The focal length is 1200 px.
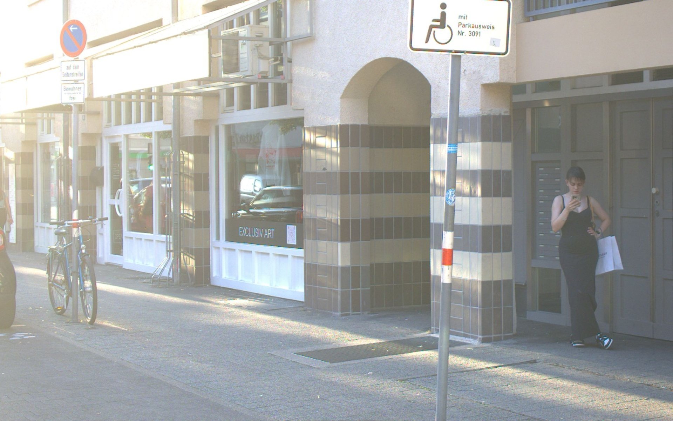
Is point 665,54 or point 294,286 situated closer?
point 665,54

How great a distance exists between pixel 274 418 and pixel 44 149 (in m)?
17.1

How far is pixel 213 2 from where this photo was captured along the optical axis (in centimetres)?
1578

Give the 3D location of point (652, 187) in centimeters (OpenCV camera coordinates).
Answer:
(289, -16, 1089)

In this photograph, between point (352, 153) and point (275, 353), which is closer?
point (275, 353)

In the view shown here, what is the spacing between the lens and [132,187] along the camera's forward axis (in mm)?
19369

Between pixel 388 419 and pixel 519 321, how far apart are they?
314cm

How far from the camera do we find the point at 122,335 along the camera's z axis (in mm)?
12235

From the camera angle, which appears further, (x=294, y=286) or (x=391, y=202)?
(x=294, y=286)

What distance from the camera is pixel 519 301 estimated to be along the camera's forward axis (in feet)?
35.4

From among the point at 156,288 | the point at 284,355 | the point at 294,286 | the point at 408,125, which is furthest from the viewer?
the point at 156,288

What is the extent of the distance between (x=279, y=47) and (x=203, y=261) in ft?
12.0

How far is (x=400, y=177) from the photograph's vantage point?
13.3m

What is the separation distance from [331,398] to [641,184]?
4005 mm

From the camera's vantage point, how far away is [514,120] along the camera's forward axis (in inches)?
421

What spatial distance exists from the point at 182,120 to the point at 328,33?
173 inches

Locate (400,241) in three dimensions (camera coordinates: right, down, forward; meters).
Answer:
(0.74, 0.39, 13.37)

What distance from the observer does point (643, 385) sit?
879cm

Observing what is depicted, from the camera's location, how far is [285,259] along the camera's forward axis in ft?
48.5

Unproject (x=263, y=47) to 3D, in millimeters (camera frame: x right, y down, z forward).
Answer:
(-808, -1806, 13776)

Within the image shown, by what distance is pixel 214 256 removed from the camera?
16314 mm

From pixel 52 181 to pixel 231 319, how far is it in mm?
11668

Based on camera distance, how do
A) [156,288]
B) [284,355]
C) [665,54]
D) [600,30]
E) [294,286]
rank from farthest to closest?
1. [156,288]
2. [294,286]
3. [284,355]
4. [600,30]
5. [665,54]
